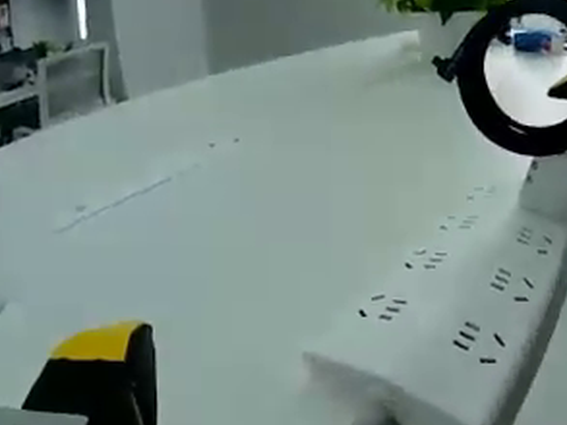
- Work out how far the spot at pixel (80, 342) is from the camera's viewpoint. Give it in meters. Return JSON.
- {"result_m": 0.099}
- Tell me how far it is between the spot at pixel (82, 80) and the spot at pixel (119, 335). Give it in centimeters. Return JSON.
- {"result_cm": 209.3}
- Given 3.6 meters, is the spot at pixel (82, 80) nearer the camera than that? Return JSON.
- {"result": true}
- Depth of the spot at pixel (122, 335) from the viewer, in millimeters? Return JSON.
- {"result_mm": 105}
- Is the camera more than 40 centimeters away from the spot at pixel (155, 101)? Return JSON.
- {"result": true}
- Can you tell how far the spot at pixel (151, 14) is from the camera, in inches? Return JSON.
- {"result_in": 98.5}
